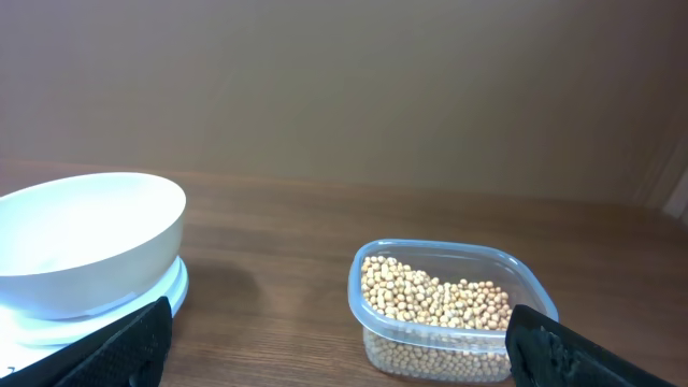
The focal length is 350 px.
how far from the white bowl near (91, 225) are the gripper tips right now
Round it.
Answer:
Around 37 cm.
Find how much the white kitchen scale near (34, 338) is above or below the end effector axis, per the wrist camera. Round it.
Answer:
14 cm down.
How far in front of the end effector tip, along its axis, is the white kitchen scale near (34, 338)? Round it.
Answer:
Around 12 cm.
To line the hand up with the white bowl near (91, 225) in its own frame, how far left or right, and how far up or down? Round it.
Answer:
26 cm left, 11 cm down.
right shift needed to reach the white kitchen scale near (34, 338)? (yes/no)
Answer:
No.
